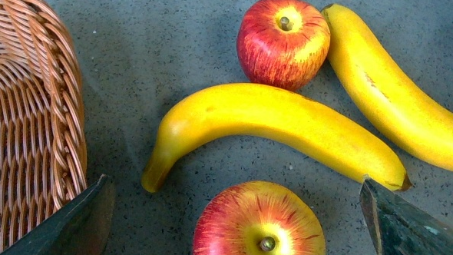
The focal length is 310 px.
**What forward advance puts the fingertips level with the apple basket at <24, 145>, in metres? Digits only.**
0.104

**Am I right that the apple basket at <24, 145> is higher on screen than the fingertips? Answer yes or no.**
yes

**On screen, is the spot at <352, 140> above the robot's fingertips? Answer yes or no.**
yes

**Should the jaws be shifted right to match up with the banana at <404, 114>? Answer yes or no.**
yes

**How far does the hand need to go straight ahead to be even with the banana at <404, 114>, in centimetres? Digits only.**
11.9

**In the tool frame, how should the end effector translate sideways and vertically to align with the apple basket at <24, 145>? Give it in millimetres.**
left: 140; down: 54

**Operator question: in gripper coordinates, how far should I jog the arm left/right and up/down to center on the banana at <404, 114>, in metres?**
right: 0.137; down: 0.037

